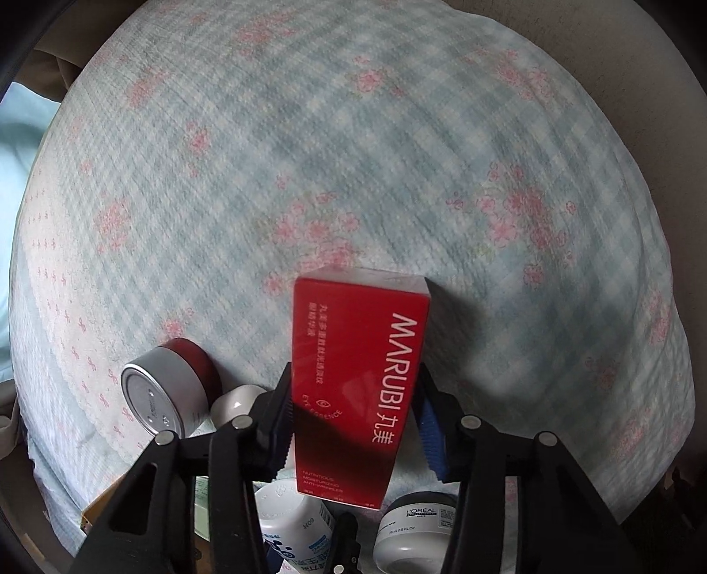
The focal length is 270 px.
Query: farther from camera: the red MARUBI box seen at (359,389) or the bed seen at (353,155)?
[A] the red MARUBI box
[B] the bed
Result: [B] the bed
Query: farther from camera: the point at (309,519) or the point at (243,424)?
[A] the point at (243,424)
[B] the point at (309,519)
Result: [B] the point at (309,519)
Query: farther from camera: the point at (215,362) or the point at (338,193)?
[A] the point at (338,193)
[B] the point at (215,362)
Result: [B] the point at (215,362)
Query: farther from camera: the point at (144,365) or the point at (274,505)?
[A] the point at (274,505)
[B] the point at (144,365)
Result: [A] the point at (274,505)
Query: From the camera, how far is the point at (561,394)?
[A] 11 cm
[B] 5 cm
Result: [A] 11 cm
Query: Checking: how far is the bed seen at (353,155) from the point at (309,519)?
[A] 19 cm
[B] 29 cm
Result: [A] 19 cm
